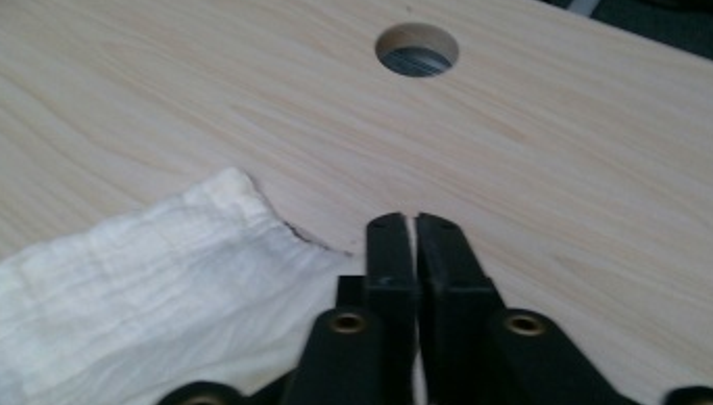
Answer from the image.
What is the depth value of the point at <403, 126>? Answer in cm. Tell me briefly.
23.1 centimetres.
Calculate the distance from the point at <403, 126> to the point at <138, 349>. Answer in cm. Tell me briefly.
Straight line: 15.5 centimetres.
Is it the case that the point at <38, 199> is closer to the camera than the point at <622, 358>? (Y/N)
N
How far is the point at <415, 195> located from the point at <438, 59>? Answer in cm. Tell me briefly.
About 10.0 centimetres, straight-line.
